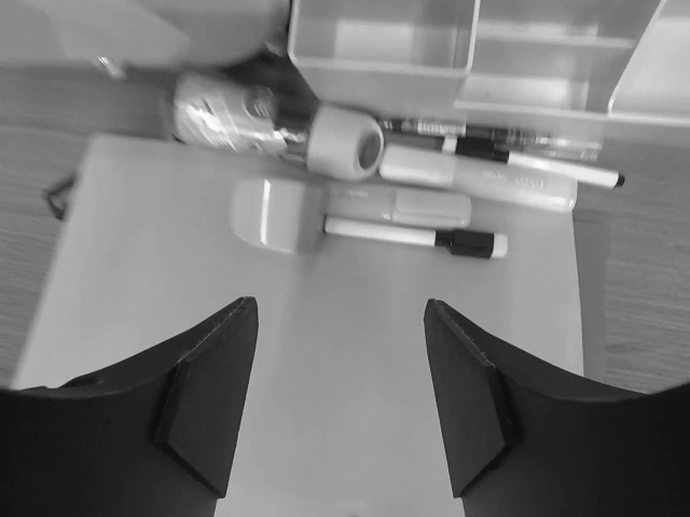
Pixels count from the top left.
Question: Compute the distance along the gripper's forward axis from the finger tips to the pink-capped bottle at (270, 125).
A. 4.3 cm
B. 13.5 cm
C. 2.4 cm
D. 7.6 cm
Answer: B

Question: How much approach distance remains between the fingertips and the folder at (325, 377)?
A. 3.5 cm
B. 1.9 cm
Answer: B

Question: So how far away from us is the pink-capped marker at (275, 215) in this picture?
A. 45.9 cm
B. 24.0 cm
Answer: B

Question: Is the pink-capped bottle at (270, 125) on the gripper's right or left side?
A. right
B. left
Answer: B

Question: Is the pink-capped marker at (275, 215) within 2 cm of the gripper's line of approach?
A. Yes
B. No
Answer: B

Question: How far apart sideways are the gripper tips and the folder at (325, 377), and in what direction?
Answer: Left by 0.9 cm.

